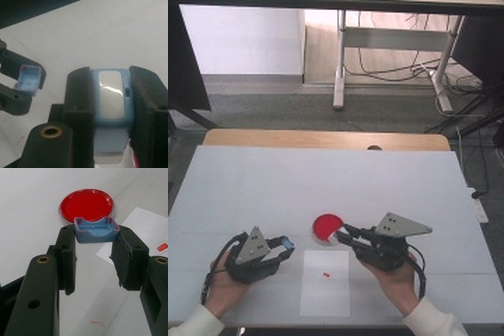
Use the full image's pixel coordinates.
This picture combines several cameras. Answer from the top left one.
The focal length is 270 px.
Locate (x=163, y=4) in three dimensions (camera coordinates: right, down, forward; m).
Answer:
(0.149, -0.150, 0.492)

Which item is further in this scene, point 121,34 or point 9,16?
point 9,16

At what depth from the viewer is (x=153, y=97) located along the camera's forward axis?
71mm

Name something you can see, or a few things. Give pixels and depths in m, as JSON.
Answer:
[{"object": "blue-white block", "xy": [109, 96], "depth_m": 0.080}]

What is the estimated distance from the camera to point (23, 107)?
20.1 centimetres

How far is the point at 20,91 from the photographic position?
0.200 meters

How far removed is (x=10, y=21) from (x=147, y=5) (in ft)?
2.747

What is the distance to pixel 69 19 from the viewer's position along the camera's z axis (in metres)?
0.495

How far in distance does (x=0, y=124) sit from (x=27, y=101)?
0.115m

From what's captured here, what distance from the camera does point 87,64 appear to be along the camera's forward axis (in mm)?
368

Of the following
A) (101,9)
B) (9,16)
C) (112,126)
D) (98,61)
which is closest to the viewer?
(112,126)

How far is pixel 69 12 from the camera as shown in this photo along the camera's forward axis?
1.692ft

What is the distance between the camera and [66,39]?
0.431 m

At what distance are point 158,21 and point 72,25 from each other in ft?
0.485

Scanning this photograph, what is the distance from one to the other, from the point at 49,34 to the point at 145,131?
0.405 m

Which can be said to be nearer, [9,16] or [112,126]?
[112,126]

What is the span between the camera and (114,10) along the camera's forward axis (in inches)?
19.60

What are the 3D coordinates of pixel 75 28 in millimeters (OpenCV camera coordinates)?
(-15, -96, 459)
